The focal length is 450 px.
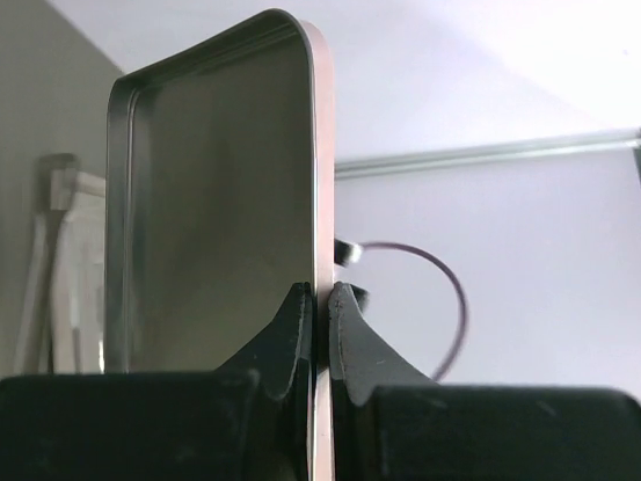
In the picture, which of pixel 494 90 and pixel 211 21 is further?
pixel 494 90

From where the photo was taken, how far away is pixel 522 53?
0.638 meters

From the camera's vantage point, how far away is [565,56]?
2.142 feet

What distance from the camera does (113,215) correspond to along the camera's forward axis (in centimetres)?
21.5

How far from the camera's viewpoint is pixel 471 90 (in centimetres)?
74.4

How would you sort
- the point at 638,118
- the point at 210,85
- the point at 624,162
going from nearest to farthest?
the point at 210,85
the point at 638,118
the point at 624,162

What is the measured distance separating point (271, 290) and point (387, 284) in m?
0.890

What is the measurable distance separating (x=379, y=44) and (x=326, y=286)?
0.535m

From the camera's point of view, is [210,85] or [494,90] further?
[494,90]

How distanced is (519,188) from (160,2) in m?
0.830

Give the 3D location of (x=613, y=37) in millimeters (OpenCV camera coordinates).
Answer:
(401, -277, 610)

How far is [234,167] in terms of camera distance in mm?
177

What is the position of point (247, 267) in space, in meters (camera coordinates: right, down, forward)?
(-0.027, 0.010, 0.170)

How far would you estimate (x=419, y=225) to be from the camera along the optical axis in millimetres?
1040

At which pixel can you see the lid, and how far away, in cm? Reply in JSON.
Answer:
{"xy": [219, 187], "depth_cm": 18.1}

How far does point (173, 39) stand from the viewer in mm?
546

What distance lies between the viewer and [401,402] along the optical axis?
3.3 centimetres

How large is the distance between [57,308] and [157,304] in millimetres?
271
